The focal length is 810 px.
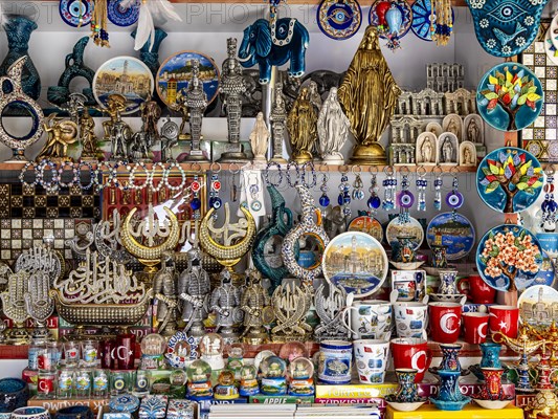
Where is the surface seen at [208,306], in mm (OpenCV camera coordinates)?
(-252, 347, 2898)

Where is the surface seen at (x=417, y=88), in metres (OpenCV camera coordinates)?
(0.56, -0.49, 3.28)

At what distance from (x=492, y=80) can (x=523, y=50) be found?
155 millimetres

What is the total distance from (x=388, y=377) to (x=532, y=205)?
825mm

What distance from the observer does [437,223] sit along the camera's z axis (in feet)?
10.3

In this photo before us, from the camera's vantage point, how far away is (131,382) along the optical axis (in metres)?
2.73

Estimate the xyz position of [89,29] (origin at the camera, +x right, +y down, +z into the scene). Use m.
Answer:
(-0.75, -0.71, 3.21)

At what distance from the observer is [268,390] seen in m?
2.66

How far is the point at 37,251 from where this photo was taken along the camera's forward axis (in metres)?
2.94

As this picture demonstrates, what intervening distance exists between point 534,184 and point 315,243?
818 mm

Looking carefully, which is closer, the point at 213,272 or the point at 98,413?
the point at 98,413

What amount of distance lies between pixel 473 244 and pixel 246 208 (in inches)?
36.1

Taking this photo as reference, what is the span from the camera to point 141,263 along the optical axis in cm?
298

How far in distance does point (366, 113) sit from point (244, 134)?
0.47 metres

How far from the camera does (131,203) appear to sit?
3.06 m

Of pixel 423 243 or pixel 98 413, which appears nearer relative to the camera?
pixel 98 413

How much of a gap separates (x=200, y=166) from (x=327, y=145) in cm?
46

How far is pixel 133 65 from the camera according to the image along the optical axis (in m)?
3.10

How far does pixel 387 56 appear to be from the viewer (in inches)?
130

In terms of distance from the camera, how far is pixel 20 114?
3.10 metres
